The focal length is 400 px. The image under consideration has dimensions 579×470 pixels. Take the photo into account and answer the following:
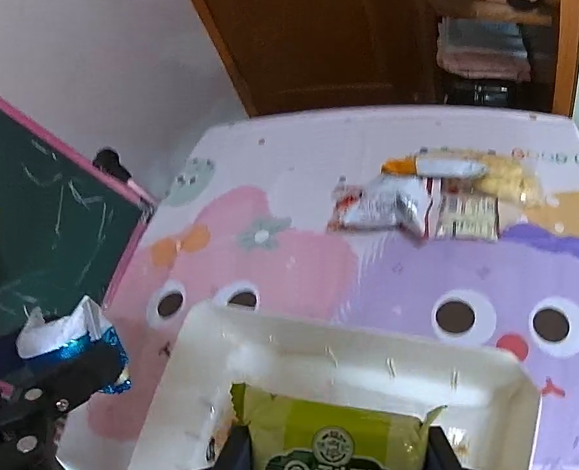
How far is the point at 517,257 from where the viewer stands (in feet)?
1.233

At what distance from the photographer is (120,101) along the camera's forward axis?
47.25 inches

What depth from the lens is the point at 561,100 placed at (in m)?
0.761

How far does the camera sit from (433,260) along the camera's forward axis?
40.9 cm

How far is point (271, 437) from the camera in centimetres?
9.8

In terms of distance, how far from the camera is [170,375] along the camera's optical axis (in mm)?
336

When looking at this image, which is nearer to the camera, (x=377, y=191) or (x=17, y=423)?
(x=17, y=423)

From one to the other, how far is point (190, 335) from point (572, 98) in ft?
3.165

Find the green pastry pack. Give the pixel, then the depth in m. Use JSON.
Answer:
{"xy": [335, 463], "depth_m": 0.092}

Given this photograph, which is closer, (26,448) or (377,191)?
(26,448)

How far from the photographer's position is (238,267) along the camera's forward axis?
50.0 cm

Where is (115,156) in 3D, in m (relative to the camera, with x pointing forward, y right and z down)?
(0.832, -0.392, -0.195)

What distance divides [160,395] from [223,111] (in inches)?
62.10

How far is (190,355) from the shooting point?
36.0 cm

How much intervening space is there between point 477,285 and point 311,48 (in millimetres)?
1415

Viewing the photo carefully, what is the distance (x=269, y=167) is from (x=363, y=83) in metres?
1.148

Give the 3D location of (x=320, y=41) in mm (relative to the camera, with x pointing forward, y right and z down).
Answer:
(1471, 101, -797)

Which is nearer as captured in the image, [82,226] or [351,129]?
[351,129]
